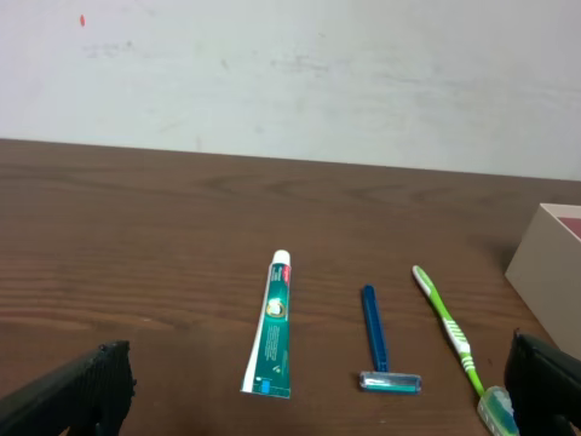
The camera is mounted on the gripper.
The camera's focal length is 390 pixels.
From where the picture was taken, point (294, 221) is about 46.7 centimeters away.
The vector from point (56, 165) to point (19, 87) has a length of 12.1 centimeters.
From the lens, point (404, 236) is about 46.2 centimeters away.
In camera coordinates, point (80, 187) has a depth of 48.6 centimeters.
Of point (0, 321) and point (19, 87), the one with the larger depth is point (19, 87).
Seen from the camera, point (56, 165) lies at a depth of 52.8 centimeters.
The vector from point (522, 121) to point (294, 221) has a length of 41.7 centimeters.
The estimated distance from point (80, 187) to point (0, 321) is 21.6 centimeters.
